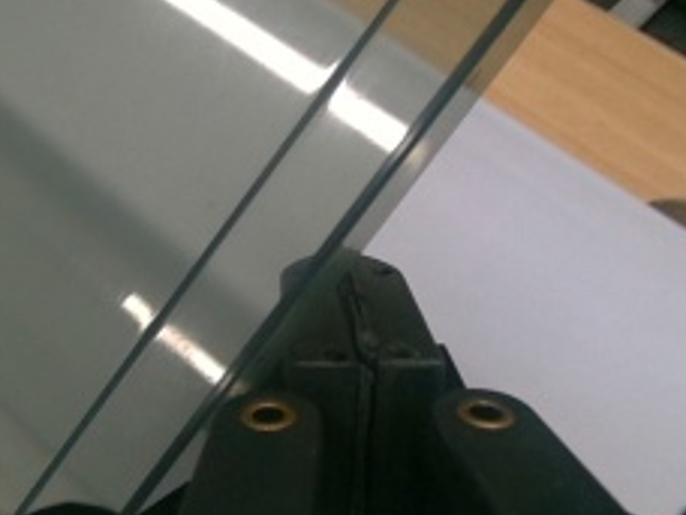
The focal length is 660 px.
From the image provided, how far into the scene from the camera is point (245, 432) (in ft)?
0.22

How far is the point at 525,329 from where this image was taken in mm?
150

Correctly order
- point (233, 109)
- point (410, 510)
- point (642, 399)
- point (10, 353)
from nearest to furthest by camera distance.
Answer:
point (410, 510) < point (10, 353) < point (642, 399) < point (233, 109)

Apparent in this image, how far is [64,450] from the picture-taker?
0.10 m

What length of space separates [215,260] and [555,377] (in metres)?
0.08

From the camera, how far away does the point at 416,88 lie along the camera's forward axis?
0.600 feet

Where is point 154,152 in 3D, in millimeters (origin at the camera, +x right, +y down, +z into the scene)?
(-46, -25, 155)

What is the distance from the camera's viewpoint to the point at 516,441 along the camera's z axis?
6.8 cm

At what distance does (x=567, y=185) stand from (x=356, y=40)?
0.231 ft

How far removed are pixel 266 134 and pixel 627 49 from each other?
15.0cm

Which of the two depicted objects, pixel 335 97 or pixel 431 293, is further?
pixel 335 97

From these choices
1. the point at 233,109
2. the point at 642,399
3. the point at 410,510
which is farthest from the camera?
the point at 233,109

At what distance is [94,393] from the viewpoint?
4.34 inches

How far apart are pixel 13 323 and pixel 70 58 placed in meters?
0.08

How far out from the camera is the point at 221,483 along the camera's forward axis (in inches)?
2.35

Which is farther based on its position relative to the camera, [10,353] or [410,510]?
[10,353]

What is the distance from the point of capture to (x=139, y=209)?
14.5 cm

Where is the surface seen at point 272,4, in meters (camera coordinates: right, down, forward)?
(-0.021, -0.074, 0.191)

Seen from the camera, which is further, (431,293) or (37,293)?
(431,293)

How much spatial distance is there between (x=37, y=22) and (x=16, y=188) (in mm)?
56

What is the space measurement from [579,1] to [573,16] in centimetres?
1.0

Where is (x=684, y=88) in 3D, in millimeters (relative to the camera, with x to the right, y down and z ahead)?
(117, -58, 238)

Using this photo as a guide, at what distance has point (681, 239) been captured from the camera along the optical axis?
172mm
